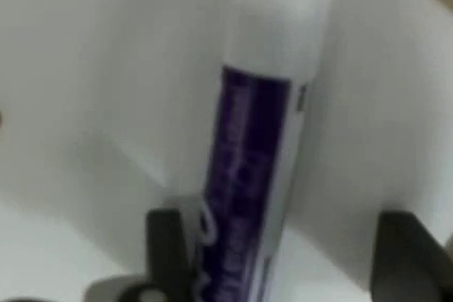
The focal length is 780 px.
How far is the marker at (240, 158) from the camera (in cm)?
16.3
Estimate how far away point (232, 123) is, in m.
0.156
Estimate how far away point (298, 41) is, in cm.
15.0
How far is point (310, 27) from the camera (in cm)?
15.1
